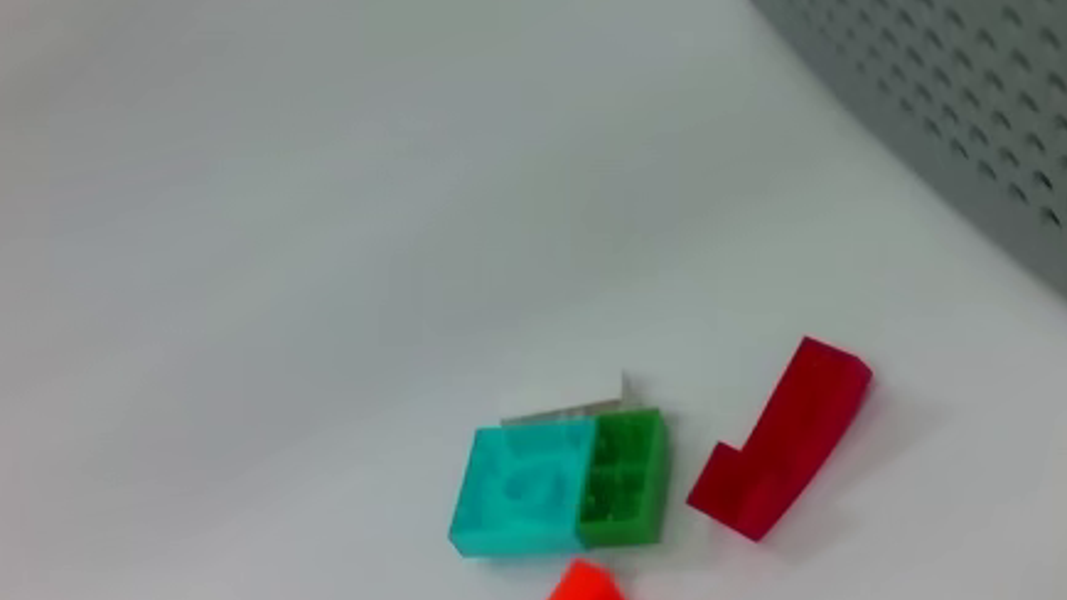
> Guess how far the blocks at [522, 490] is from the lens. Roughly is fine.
Roughly 34 cm.
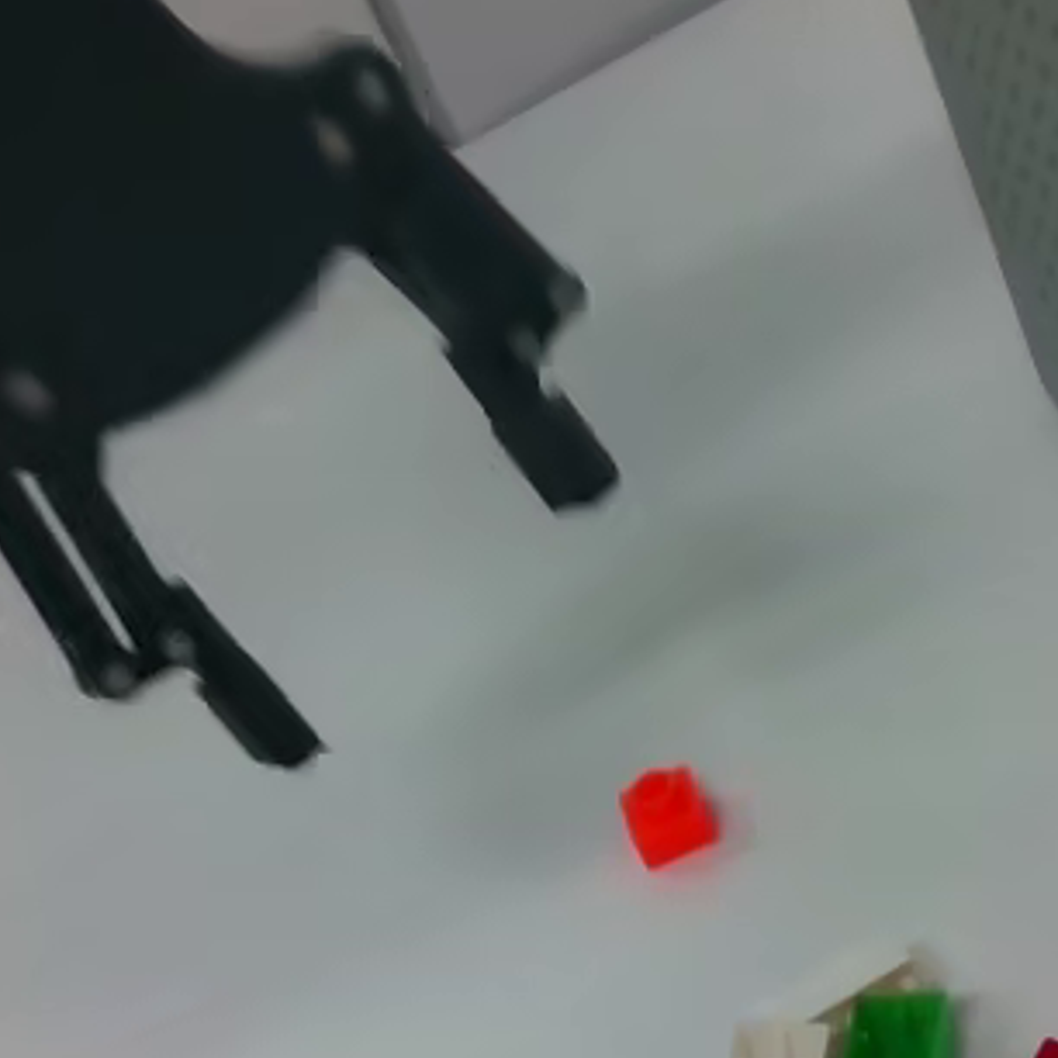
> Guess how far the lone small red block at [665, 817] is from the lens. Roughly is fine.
Roughly 41 cm.
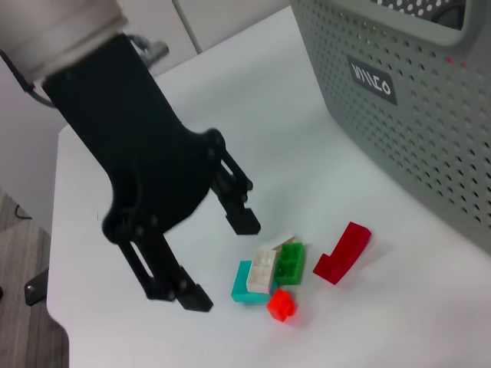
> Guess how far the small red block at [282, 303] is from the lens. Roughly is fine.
Roughly 31 cm.
